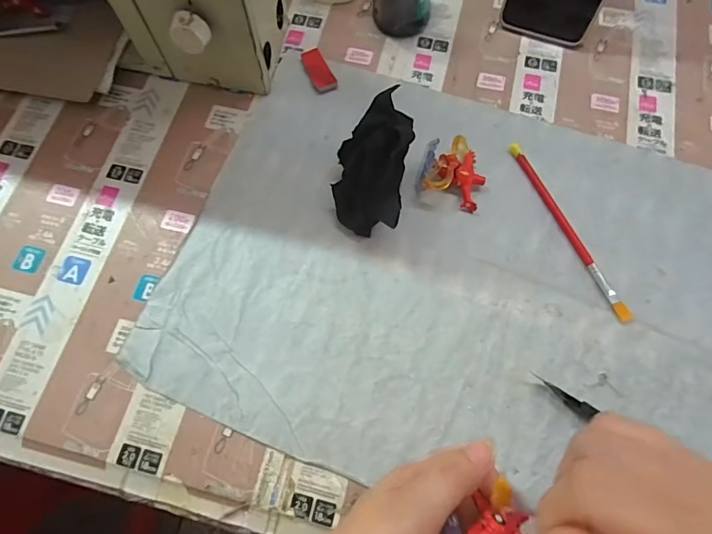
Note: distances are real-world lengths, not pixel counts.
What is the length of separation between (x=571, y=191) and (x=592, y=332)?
4.32 inches

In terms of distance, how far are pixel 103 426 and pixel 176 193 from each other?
0.570 ft

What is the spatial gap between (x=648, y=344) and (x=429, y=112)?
238 millimetres

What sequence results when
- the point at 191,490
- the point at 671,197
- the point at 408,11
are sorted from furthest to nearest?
the point at 408,11 > the point at 671,197 > the point at 191,490

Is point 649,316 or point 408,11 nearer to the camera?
point 649,316

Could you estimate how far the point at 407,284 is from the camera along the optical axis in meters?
0.31

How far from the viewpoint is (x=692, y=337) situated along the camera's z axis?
29.8 centimetres

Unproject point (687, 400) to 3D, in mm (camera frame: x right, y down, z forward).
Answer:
(217, 88, 284)

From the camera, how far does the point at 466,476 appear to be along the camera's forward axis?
196mm

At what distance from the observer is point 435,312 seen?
0.30m

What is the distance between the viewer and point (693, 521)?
127mm

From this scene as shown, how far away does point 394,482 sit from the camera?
203mm

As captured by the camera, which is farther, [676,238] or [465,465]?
[676,238]

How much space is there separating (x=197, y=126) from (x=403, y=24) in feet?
0.65

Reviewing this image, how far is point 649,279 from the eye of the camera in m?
0.31

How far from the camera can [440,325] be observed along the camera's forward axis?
302 mm

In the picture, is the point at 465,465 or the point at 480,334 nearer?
the point at 465,465

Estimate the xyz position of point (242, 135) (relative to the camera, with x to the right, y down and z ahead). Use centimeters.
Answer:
(-9.4, -10.8, 35.8)

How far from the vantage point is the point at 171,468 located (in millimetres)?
273

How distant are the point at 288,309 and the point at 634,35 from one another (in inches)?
15.35

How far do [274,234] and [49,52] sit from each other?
262mm

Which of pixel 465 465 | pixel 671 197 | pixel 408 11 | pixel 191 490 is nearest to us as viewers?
pixel 465 465

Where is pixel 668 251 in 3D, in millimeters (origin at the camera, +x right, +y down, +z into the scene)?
(231, -12, 319)
